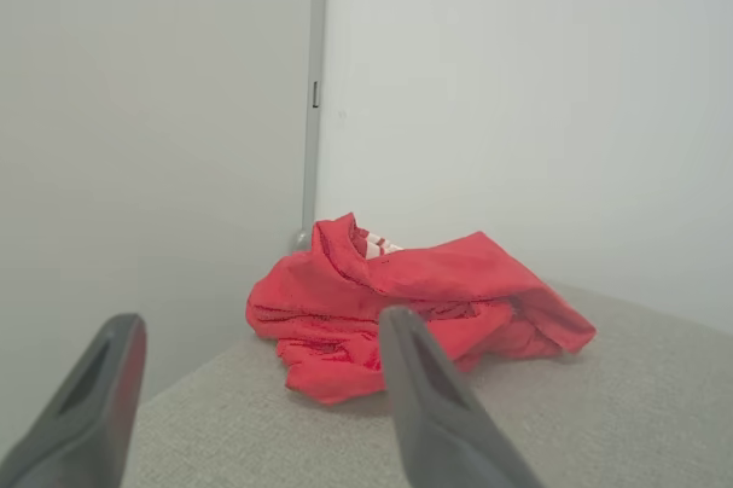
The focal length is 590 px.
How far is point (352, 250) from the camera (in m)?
0.384
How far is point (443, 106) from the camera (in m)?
0.750
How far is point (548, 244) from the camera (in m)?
0.724
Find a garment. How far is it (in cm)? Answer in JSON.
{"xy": [493, 312], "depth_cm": 36.8}
